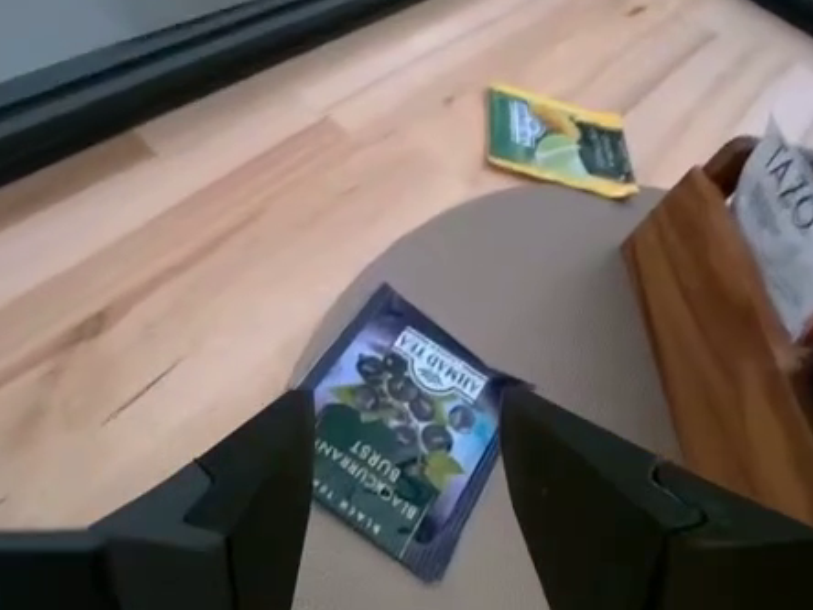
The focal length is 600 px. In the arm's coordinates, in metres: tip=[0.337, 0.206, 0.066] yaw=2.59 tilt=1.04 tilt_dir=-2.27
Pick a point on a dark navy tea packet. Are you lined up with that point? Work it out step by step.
Dark navy tea packet: pixel (403, 446)
Spot straight below the gripper: (333, 540)
Offset right in the picture ≈ 0.020 m
Offset up in the picture ≈ 0.028 m
Picture right, in the arm's axes = (cos(yaw), sin(yaw)) = (cos(2.59), sin(2.59)) = (-0.852, 0.524)
Picture up, in the arm's axes = (-sin(yaw), cos(yaw)) = (-0.524, -0.852)
Move = offset right × picture right + offset up × picture up = 0.020 × (-0.852, 0.524) + 0.028 × (-0.524, -0.852) = (-0.032, -0.013) m
Target = tip + move = (0.337, 0.206) + (-0.032, -0.013) = (0.305, 0.193) m
Distance to move = √((-0.032)² + (-0.013)²) = 0.035 m
Lined up (within 0.02 m)? 0.035 ≥ 0.02, so no
